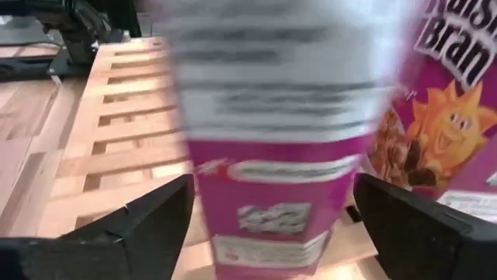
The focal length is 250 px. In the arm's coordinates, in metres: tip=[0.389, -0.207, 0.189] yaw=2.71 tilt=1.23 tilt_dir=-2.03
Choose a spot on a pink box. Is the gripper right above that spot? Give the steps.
Pink box: at (272, 194)
Going straight down, the gripper lands at: (270, 215)
Offset right in the image ≈ -0.007 m
Offset up in the image ≈ -0.028 m, after correcting for the viewing angle (in raw pixels, the point is above the landing spot)
Image right, in the arm's axes = (cos(yaw), sin(yaw)) = (cos(2.71), sin(2.71)) = (-0.908, 0.418)
Image up, in the arm's axes = (-sin(yaw), cos(yaw)) = (-0.418, -0.908)
Move = offset right × image right + offset up × image up = -0.007 × (-0.908, 0.418) + (-0.028) × (-0.418, -0.908) = (0.018, 0.022) m
New position = tip + move = (0.389, -0.207) + (0.018, 0.022) = (0.407, -0.185) m
Length of the move = √(0.018² + 0.022²) = 0.028 m
Lined up (within 0.02 m)? 0.028 ≥ 0.02, so no
